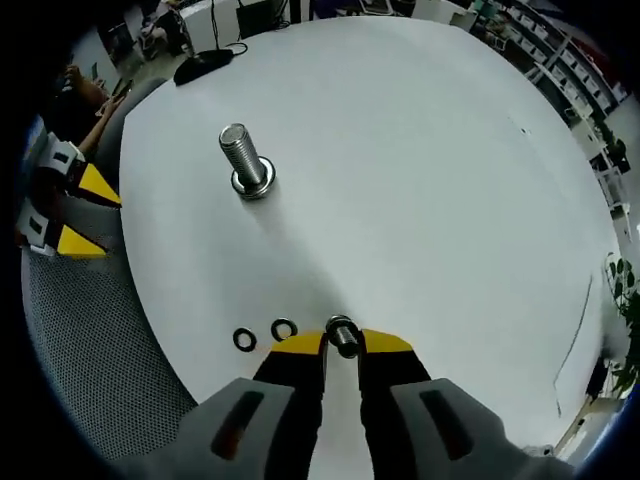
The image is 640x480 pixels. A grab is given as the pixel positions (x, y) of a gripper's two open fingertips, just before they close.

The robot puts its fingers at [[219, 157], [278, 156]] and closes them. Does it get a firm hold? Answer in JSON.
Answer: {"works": true}

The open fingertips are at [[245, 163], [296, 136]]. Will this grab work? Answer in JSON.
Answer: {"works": false, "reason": "finger_hits_object"}

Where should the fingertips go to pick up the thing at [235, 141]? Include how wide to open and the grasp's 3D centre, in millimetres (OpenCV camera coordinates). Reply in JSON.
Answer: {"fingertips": [[220, 177], [271, 148]], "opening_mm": 42, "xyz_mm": [-61, -54, 133]}

